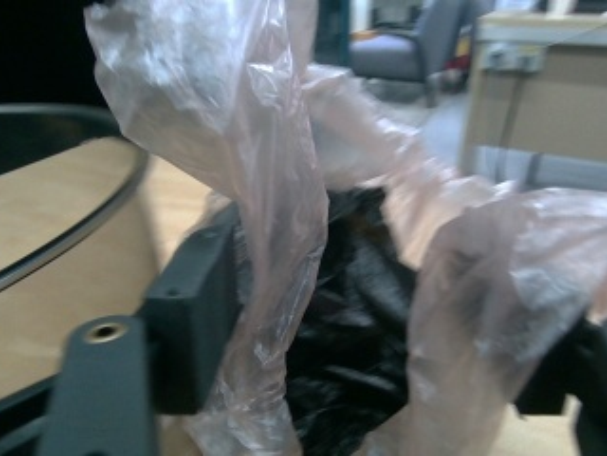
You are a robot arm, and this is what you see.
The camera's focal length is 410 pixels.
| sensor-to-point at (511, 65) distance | 1.3 meters |
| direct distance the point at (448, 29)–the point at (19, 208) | 3.3 meters |
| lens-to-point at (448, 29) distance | 3.0 meters |
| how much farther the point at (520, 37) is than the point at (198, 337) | 1.2 meters |
